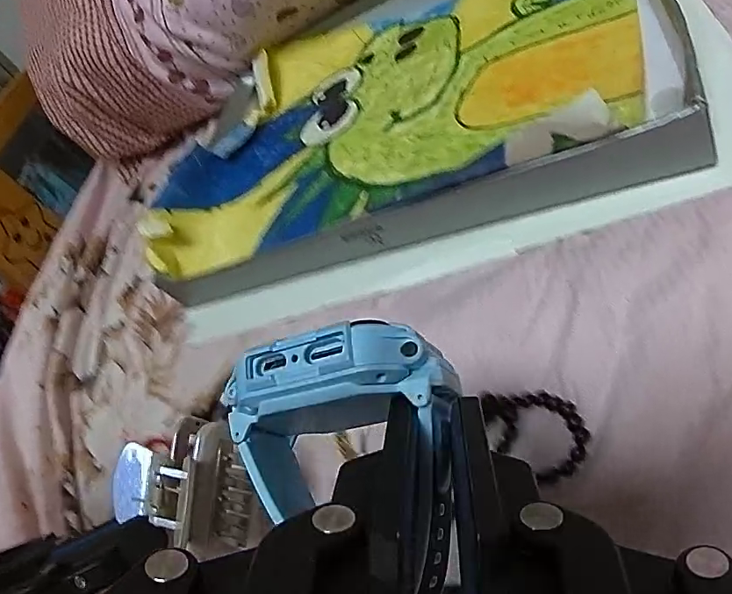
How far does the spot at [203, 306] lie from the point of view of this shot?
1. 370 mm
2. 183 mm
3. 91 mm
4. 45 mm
1

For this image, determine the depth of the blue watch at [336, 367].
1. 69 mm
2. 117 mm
2

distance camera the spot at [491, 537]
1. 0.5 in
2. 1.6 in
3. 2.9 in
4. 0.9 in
3

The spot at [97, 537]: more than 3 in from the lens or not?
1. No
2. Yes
2

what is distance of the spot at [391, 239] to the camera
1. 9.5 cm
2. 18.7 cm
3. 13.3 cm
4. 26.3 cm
4

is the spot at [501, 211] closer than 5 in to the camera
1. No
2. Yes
1

